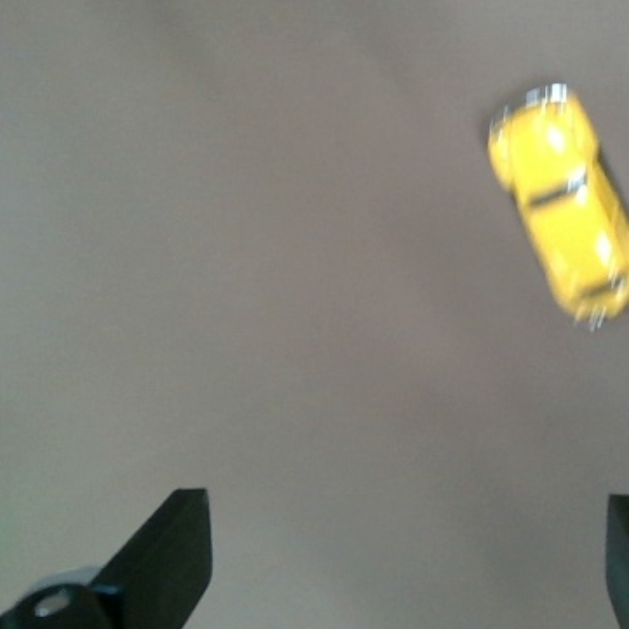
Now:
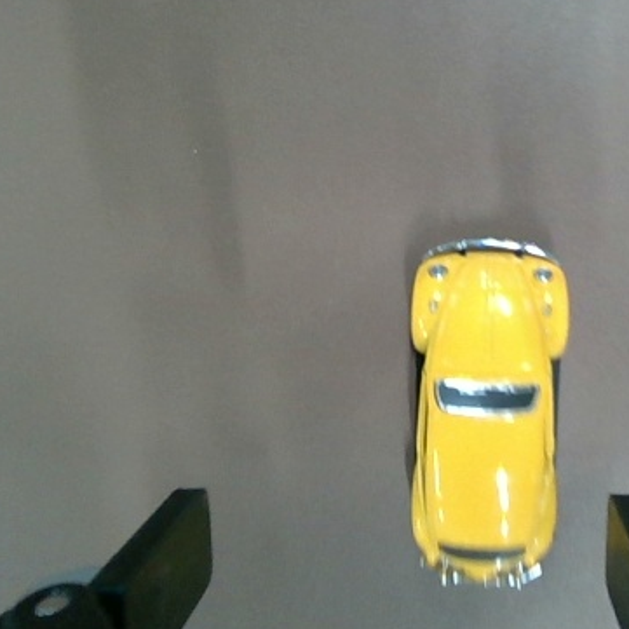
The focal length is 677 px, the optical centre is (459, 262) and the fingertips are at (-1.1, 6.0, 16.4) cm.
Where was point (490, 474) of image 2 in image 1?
[587, 240]
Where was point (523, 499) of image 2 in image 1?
[615, 246]
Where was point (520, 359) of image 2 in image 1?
[577, 163]
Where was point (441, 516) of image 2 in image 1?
[575, 276]
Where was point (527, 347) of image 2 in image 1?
[579, 156]
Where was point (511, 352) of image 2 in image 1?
[563, 164]
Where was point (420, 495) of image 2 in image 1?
[558, 275]
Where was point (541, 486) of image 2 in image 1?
[623, 235]
